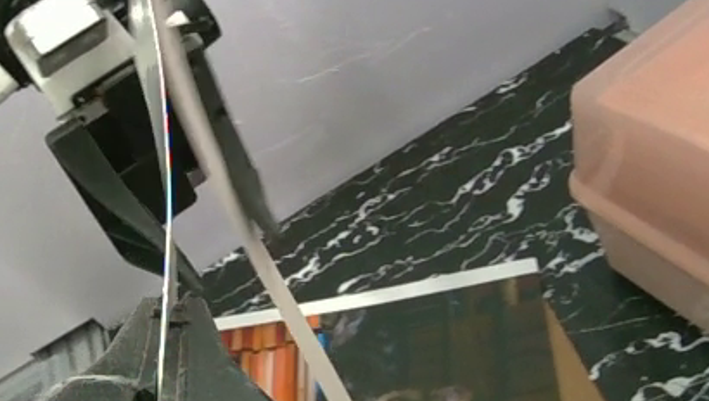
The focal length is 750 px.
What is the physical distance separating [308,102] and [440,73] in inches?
6.61

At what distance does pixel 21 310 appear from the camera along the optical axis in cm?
85.1

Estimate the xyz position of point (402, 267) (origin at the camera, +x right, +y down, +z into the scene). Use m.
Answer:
(0.046, 0.070, 0.805)

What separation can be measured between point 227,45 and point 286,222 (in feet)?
0.77

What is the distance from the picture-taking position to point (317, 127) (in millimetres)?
896

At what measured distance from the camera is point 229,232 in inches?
36.02

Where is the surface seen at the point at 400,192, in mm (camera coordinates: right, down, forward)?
(48, -8, 883)

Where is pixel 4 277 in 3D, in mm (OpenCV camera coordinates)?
(-407, 90, 816)

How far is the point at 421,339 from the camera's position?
733 mm

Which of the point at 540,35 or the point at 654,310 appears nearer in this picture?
the point at 654,310

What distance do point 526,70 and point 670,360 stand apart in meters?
0.43

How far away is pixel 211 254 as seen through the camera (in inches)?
36.00

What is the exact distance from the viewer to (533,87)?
0.93 m

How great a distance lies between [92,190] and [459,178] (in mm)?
544

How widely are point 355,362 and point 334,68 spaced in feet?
1.09

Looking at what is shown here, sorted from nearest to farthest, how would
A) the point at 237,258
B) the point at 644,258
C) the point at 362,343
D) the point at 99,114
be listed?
the point at 99,114, the point at 644,258, the point at 362,343, the point at 237,258

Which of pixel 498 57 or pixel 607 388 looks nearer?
pixel 607 388

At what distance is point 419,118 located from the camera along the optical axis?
3.134 feet

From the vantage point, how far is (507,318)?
28.32 inches

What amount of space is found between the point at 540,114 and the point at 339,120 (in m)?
0.22

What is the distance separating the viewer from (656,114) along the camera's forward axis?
547 millimetres

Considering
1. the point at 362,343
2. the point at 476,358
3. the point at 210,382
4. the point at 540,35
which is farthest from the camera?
the point at 540,35

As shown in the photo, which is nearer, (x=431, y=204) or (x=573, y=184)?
(x=573, y=184)
